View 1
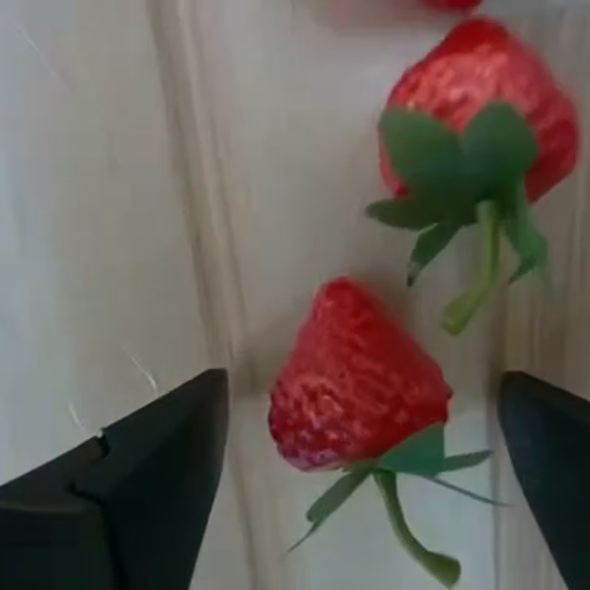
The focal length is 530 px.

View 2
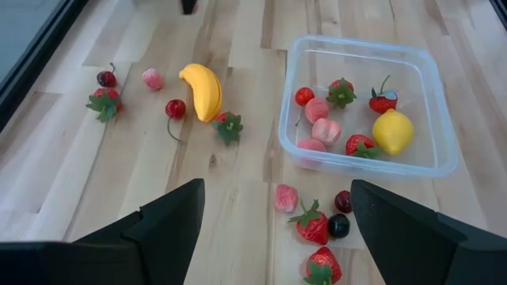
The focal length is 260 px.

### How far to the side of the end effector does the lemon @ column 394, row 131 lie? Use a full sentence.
To line the gripper up with the lemon @ column 394, row 131, it needs to move 5.6 inches to the right.

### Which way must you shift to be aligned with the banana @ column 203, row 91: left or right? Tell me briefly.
The banana @ column 203, row 91 lies to the gripper's left.

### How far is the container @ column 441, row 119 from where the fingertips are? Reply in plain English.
Distance from the fingertips to the container @ column 441, row 119: 9.2 inches.

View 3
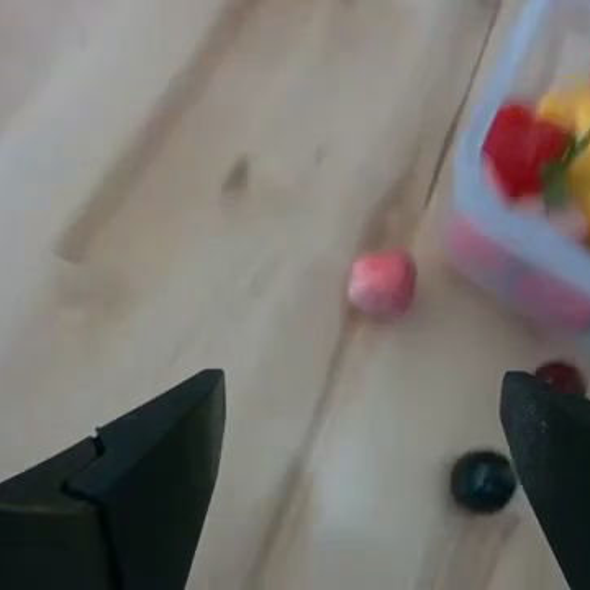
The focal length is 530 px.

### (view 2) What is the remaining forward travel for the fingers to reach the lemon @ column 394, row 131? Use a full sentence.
Along where the gripper points, the separation between its tips and the lemon @ column 394, row 131 is 6.9 inches.

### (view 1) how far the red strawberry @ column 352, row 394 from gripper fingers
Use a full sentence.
The red strawberry @ column 352, row 394 lies roughly 0.9 inches from the fingertips.

